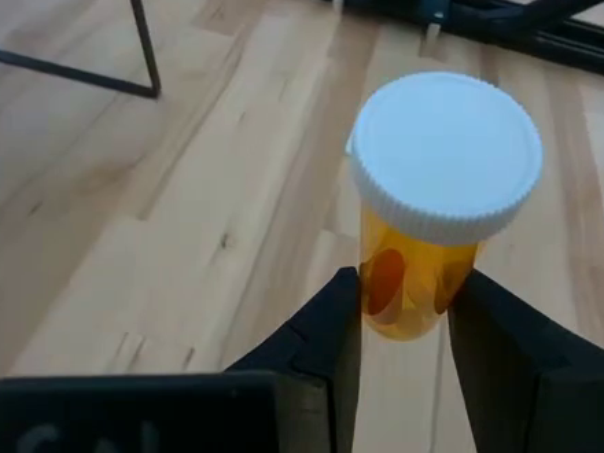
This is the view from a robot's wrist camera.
Q1. Suppose a toy car drives from the orange medicine bottle at pixel column 405, row 277 straight to the photo's left side. Does it have to cross the middle of the photo?
A1. yes

Q2. Which way should the white cap at pixel column 446, row 150 be pushed to move it toward the middle of the photo, right or left?
A2. left

Q3. To centre the orange medicine bottle at pixel column 405, row 277 in the shot, which way should the camera pan, right or left?
A3. right

Q4. If the white cap at pixel column 446, row 150 were knocked straight sideways toward the closer of the photo's left and right edges, which edge would it head for, right or left?
A4. right

